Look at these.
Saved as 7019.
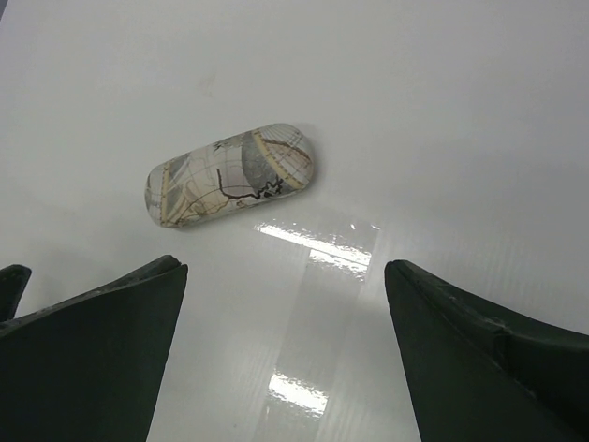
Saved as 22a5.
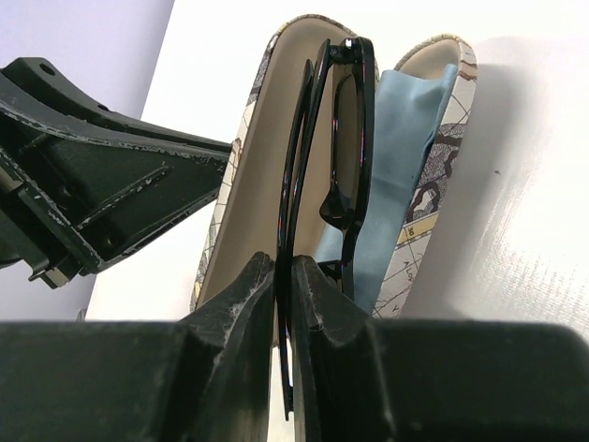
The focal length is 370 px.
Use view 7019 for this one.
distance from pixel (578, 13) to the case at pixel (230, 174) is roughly 28.7 centimetres
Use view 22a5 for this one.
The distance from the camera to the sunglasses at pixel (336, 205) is 14.3 centimetres.
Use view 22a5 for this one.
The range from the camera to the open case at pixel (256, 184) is 15.9 centimetres.
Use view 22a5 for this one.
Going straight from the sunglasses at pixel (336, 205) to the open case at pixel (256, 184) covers 3.8 centimetres.
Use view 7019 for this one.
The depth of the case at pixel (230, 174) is 30.0 centimetres.
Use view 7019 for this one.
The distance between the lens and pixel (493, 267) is 26.2 centimetres.
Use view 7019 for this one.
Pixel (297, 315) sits 30.1 centimetres from the camera.
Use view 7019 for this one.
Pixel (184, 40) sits 38.6 centimetres from the camera.
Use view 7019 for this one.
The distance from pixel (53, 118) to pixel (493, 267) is 48.8 centimetres.
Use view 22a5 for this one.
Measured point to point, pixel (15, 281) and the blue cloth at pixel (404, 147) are 78.3 centimetres apart.
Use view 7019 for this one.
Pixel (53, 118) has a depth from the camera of 43.2 centimetres.
